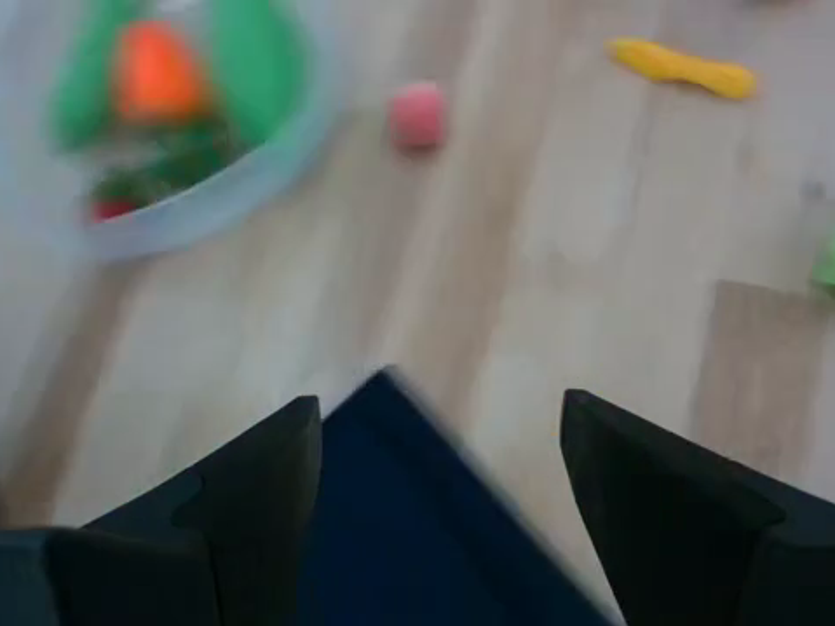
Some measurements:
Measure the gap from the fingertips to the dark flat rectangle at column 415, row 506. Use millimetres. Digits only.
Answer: 137
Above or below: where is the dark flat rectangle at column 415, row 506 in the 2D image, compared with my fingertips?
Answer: below
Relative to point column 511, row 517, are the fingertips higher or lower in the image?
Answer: higher
